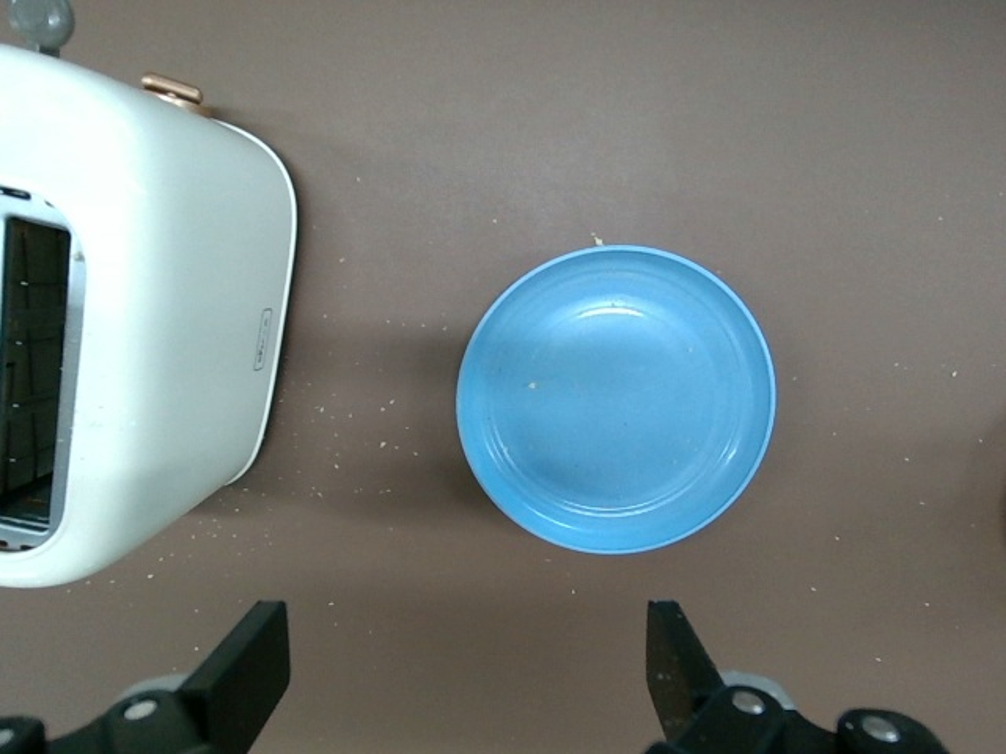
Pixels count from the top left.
what is distance of the blue plate to the camera
(a) 0.40 meters
(b) 0.80 meters
(c) 0.20 meters
(d) 0.10 meters

a

what is distance of the toaster to the camera
(a) 0.23 meters
(b) 0.15 meters

a

Check whether the blue plate measures more than 0.33 meters from side to side.
(a) Yes
(b) No

b

